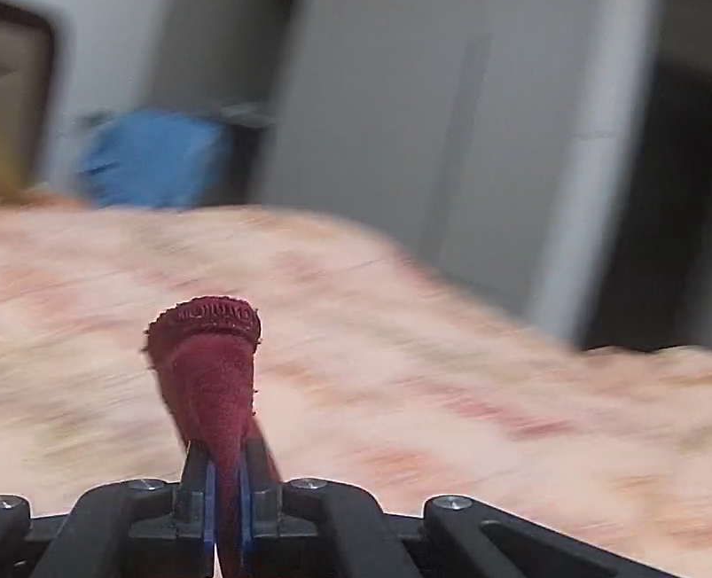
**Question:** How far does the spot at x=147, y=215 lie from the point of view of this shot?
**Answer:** Roughly 1.39 m.

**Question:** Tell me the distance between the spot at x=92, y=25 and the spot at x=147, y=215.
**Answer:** 1.38 m

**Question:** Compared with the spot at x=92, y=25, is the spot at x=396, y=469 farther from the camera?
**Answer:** No.

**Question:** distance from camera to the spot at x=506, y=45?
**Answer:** I'd estimate 2.59 m.

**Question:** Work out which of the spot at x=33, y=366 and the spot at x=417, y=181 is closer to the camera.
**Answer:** Closer: the spot at x=33, y=366

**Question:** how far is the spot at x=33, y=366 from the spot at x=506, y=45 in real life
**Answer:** It's about 2.49 m.

